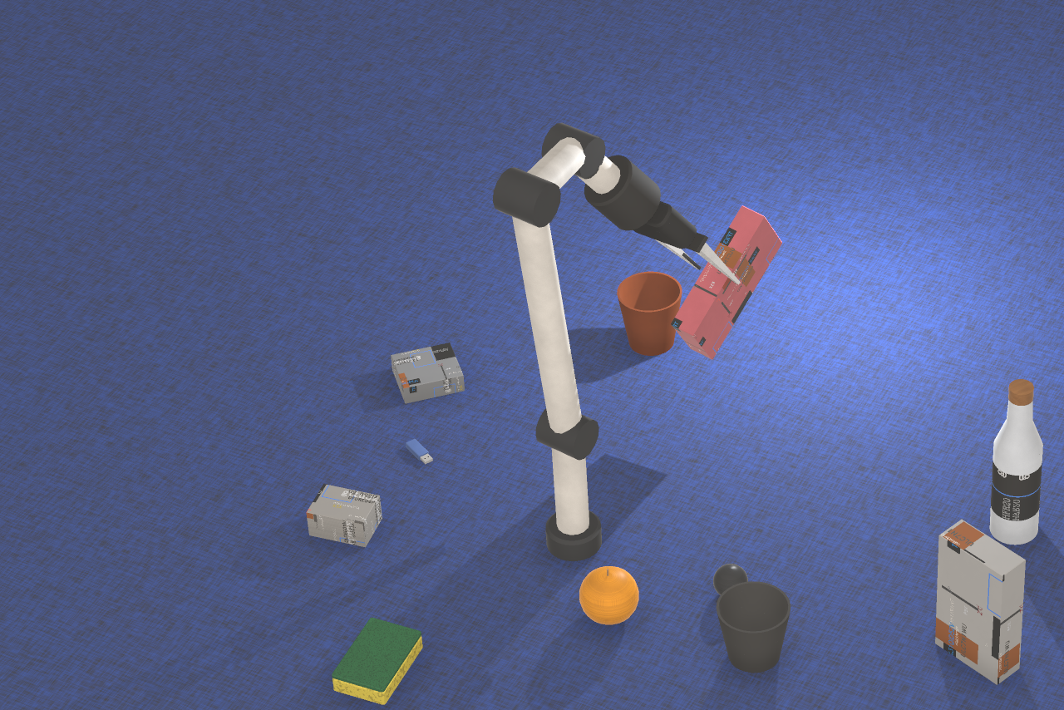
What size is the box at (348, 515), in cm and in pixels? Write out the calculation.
Real size ~ 9.1 cm
Edge pixels: (308, 508), (379, 522)
Size in pixels = sqrt((379 - 308)**2 + (522 - 508)**2) = 72 px
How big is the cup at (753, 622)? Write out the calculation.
Real size ~ 10.9 cm
Edge pixels: (753, 581), (753, 672)
Size in pixels = 672 - 581 = 91 px
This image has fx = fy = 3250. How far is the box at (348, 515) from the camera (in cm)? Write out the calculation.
Depth = focal length * real size / size in pixels = 3250 * 9.1 / 72 = 410.8 cm
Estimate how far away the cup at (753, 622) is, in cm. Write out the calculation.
Depth = focal length * real size / size in pixels = 3250 * 10.9 / 91 = 389.3 cm
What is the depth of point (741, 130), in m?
4.76
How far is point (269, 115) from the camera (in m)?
4.85
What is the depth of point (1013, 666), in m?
3.87
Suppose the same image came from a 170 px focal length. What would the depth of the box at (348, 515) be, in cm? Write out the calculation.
Depth = focal length * real size / size in pixels = 170 * 9.1 / 72 = 21.5 cm
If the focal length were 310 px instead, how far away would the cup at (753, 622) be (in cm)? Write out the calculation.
Depth = focal length * real size / size in pixels = 310 * 10.9 / 91 = 37.1 cm
